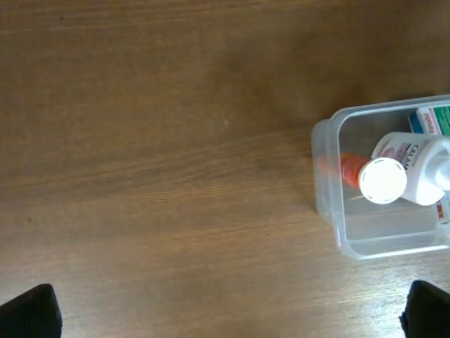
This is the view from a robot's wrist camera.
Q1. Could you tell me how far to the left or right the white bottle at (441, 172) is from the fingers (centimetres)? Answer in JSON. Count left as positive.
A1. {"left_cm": -16.3}

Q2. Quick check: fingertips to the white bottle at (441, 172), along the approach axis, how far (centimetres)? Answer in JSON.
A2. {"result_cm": 18.3}

